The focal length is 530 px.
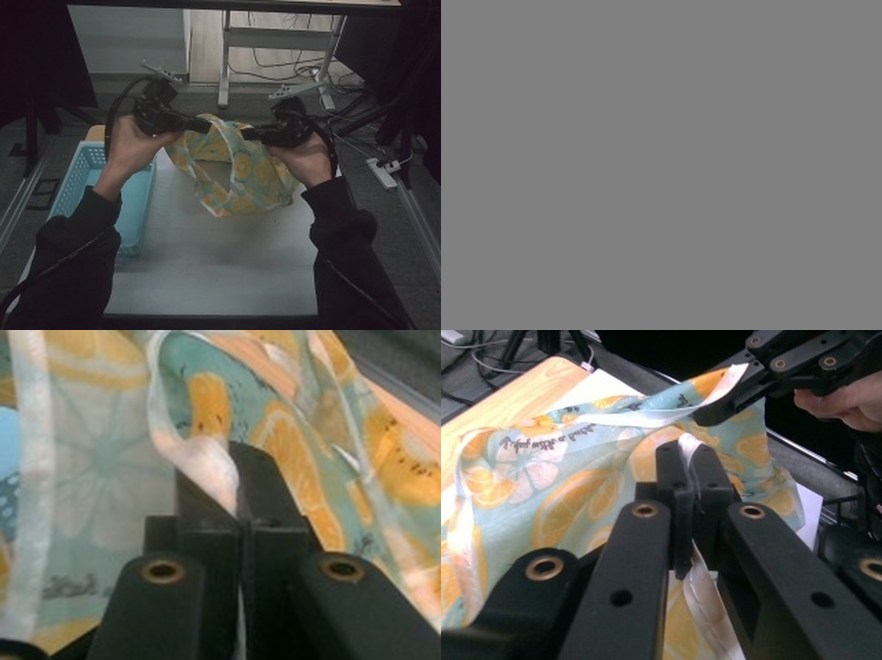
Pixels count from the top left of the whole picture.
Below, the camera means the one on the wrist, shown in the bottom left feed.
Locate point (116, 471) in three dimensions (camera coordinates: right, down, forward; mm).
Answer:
(-25, -6, 126)

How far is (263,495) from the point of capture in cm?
9.0

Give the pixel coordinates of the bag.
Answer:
[290, 410]

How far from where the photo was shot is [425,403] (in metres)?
1.378

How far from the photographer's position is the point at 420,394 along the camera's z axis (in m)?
1.405

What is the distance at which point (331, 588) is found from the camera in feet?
0.228

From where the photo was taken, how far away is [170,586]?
68mm

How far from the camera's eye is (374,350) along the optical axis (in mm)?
1511

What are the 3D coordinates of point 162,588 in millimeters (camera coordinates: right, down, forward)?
(-8, 12, 68)

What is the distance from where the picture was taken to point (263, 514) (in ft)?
0.273

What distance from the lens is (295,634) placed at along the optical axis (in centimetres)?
7.8

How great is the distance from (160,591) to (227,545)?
1.8 centimetres
